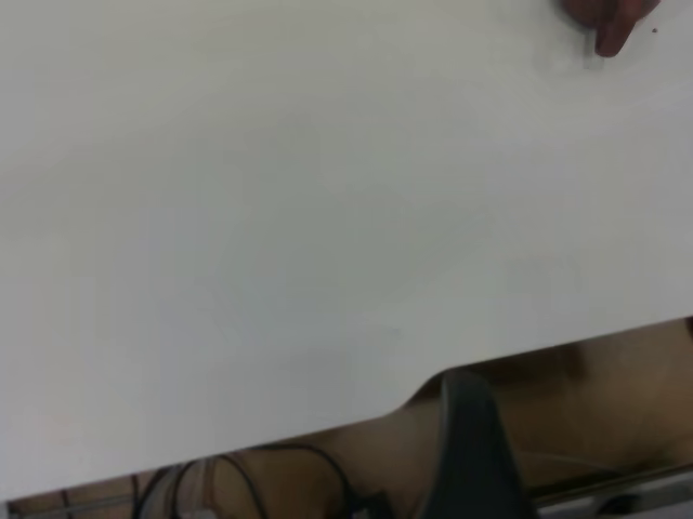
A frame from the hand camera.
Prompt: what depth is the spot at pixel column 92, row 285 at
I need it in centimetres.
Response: Roughly 52.4 cm

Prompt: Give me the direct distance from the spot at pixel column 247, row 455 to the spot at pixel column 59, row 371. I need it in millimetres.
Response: Roughly 702 mm

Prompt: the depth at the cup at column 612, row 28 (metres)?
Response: Roughly 0.522 m

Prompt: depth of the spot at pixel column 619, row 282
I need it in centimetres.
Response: Roughly 52.6 cm

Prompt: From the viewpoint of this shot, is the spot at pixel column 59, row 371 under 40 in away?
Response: Yep

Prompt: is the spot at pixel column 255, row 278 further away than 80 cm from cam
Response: Nope

